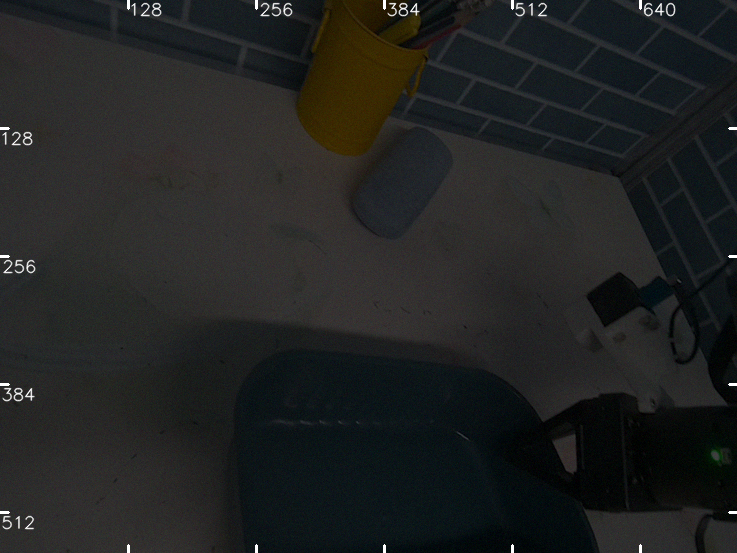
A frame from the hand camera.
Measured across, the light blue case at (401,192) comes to 63 mm.
